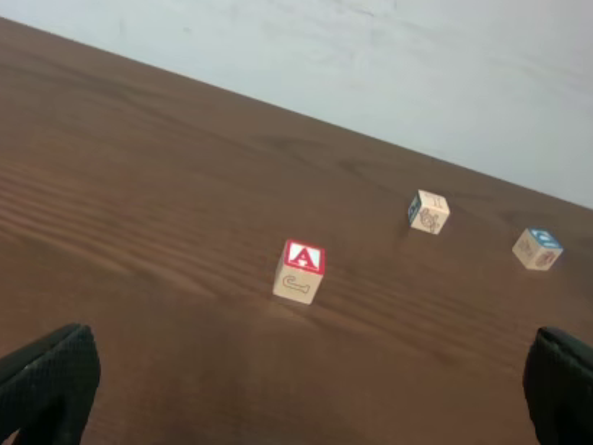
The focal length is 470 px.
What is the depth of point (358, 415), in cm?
27.9
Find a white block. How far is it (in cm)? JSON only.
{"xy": [537, 249], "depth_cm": 46.4}
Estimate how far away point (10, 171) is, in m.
0.360
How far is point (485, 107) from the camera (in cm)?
62.7
